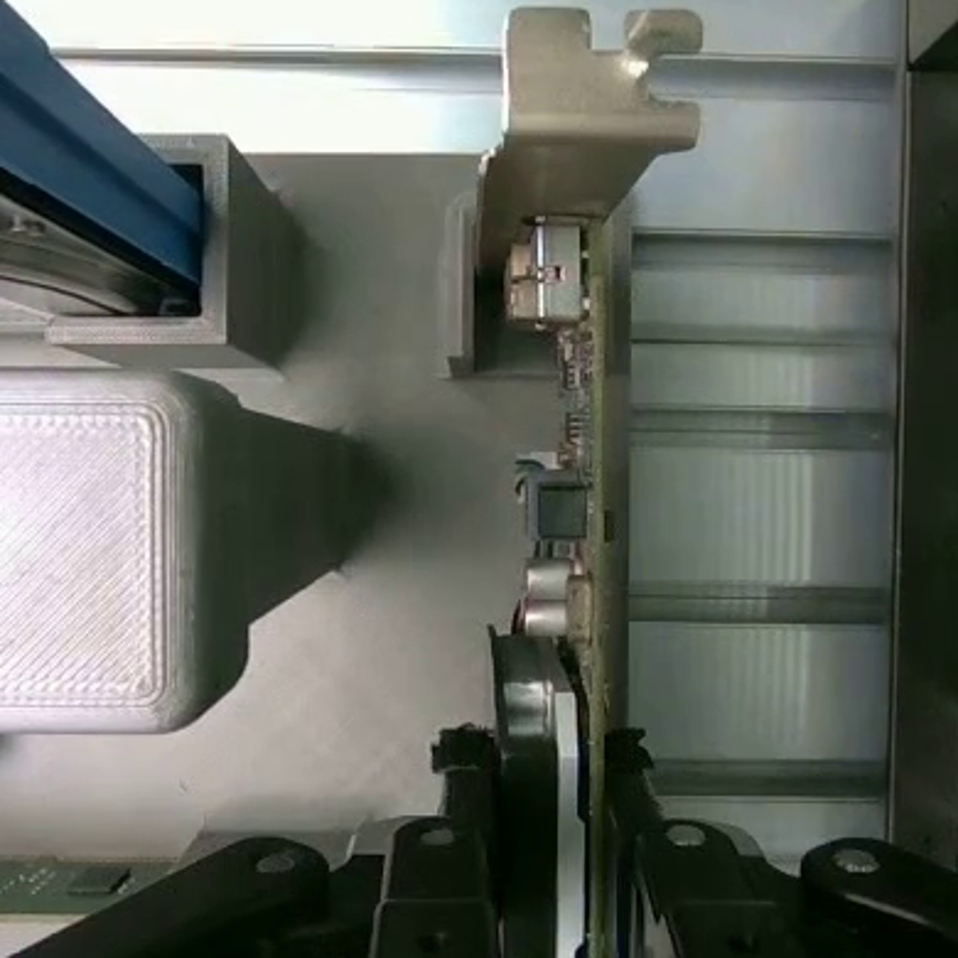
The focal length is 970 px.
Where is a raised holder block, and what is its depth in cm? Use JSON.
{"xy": [13, 563], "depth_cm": 7.3}
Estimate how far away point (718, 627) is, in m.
0.220
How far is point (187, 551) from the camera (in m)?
0.075
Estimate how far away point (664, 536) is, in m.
0.220
